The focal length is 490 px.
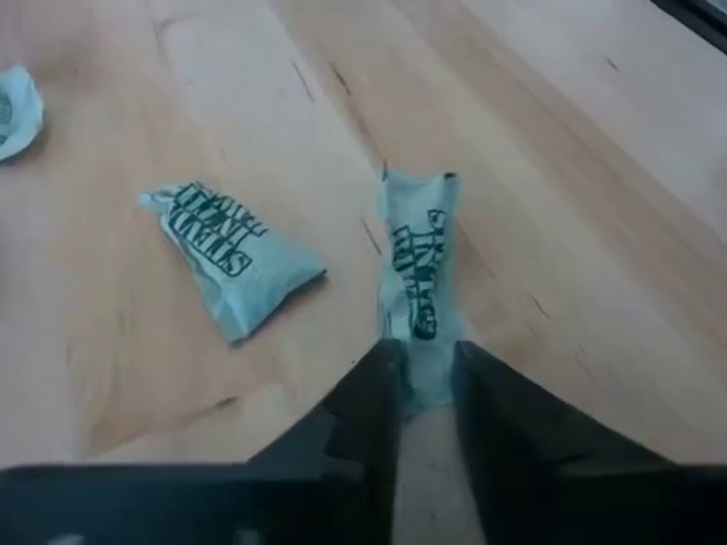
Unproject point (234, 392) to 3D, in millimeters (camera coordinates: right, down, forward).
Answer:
(-28, 27, 109)

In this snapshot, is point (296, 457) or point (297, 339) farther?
point (297, 339)

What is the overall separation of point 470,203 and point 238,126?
0.251ft

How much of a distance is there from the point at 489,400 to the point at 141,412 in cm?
7.5

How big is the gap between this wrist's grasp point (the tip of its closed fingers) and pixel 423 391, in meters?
0.007

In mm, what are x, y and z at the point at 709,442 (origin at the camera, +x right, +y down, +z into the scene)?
(73, 36, 100)

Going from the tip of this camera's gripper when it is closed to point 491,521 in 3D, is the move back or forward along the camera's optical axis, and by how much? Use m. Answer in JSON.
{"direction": "back", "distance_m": 0.029}

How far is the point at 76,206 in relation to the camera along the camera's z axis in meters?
0.140

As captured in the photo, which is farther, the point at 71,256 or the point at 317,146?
the point at 317,146

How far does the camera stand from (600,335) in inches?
4.49

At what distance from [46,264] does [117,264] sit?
19mm

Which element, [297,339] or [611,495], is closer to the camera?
[611,495]

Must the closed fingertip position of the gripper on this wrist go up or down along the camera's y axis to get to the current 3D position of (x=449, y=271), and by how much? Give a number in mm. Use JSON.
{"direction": "up", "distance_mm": 20}

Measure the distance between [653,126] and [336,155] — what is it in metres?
0.101

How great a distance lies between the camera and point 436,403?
105 mm

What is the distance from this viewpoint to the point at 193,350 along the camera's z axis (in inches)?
4.53

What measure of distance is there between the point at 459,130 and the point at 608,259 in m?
0.060

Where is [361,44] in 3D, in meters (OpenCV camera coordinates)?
(-0.001, -0.083, 0.179)

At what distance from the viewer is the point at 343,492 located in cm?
3.8

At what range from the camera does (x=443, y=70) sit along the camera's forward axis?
17.0 centimetres

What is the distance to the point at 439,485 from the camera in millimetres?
97

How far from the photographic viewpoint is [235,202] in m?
0.126

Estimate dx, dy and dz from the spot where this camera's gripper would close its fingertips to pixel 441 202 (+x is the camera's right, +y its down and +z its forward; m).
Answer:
(0.004, -0.037, 0.007)

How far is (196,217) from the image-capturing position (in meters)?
0.122

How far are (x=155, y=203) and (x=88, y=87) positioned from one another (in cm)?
7.2

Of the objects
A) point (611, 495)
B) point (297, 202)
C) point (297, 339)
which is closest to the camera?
point (611, 495)

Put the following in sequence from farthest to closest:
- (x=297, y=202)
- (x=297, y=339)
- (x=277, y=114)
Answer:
(x=277, y=114) > (x=297, y=202) > (x=297, y=339)
